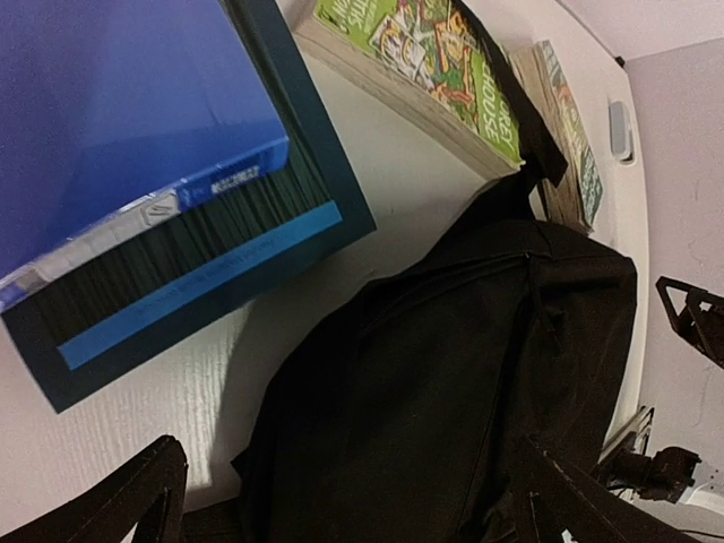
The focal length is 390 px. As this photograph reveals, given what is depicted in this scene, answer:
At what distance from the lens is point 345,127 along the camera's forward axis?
23.7cm

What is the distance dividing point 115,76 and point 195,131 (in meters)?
0.042

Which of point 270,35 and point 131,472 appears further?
point 270,35

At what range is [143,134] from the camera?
0.402 ft

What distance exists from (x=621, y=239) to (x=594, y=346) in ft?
1.044

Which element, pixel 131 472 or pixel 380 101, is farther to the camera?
pixel 380 101

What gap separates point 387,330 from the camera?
0.185 metres

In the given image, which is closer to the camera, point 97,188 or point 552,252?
point 97,188

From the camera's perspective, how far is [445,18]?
25.8 cm

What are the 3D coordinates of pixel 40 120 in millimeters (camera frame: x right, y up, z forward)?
(-115, 53, 103)

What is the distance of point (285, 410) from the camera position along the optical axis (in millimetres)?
164

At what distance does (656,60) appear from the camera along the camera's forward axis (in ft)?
1.841

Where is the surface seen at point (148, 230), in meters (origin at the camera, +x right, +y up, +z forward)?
(-0.082, 0.014, 0.140)

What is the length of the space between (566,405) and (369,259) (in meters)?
0.210

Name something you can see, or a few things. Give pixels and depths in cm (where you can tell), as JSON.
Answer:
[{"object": "bag", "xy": [453, 373]}, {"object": "dark teal book", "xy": [226, 272], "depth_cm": 15.8}, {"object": "blue book", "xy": [113, 125], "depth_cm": 11.7}]

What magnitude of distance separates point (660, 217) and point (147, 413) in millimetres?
852

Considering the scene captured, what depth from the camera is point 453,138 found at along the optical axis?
0.270 m

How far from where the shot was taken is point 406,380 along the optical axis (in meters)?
0.194
